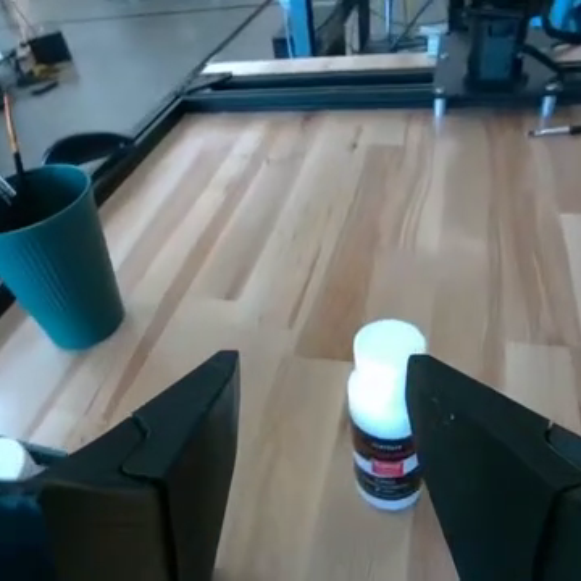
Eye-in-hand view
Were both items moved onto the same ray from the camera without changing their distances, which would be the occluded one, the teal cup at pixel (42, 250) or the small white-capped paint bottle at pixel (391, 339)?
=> the teal cup
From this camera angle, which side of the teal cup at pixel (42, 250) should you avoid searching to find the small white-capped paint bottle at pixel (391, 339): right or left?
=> left
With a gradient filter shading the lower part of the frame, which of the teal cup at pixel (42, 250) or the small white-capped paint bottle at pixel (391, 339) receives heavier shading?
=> the small white-capped paint bottle
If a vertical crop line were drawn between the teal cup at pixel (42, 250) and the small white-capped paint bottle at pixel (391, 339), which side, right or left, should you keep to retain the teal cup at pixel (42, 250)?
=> left
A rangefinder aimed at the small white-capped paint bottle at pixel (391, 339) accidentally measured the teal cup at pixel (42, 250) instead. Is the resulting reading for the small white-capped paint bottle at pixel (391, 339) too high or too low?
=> too high
